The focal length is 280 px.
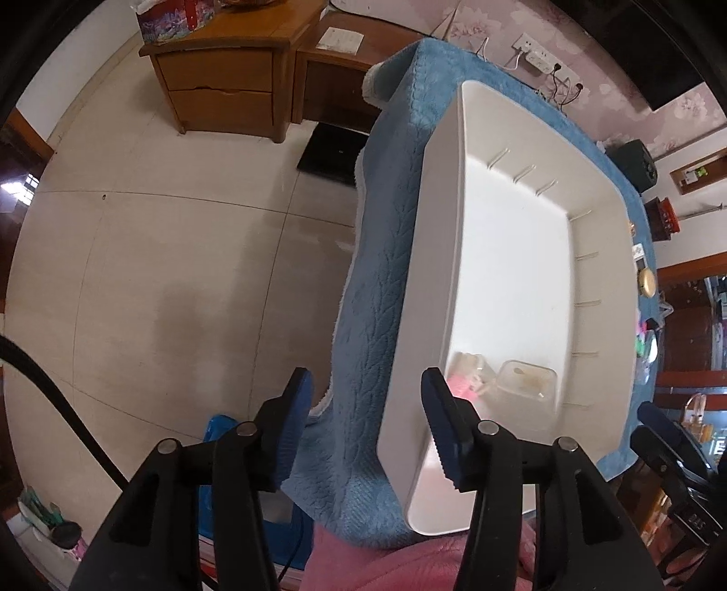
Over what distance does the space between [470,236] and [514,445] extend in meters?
0.229

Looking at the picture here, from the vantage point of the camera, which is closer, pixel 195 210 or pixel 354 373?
pixel 354 373

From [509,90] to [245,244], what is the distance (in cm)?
98.3

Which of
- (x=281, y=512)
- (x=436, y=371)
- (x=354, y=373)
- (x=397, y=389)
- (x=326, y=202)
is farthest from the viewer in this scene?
(x=326, y=202)

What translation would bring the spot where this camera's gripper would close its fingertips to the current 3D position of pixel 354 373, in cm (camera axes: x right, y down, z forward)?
(-0.9, 2.9, 12.2)

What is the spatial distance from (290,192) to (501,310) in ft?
3.374

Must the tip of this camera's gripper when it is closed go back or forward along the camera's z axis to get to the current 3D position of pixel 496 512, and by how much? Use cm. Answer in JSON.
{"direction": "back", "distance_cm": 8.5}

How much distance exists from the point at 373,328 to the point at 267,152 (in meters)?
1.142

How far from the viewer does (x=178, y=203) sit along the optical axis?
3.052ft

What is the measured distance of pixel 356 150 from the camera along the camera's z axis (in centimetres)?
111.8

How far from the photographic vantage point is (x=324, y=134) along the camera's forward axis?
43.44 inches

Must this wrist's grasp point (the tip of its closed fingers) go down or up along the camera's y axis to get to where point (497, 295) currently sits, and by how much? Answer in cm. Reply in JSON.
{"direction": "up", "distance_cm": 4.4}

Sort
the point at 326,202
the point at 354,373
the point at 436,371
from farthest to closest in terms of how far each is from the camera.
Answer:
the point at 326,202 → the point at 354,373 → the point at 436,371

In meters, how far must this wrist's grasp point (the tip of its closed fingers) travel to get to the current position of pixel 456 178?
0.131

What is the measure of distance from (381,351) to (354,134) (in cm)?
121.2

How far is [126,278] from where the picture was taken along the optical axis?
2.768 feet

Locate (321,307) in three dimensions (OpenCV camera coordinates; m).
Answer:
(-0.165, 0.011, 1.042)

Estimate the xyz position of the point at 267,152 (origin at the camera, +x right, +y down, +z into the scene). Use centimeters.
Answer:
(-43.1, -67.3, 105.1)

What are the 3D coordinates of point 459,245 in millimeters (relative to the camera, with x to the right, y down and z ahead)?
(52, -33, 146)

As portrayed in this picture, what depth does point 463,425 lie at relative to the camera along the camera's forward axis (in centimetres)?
7.9

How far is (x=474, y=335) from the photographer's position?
0.820 ft

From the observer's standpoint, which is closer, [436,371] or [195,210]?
[436,371]

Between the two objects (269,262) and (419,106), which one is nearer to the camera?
(419,106)

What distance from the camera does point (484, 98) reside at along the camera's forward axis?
0.191 m

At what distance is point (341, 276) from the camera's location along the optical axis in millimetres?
1076

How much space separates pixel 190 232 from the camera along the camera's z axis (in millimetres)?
938

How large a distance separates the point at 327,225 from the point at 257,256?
30.1 centimetres
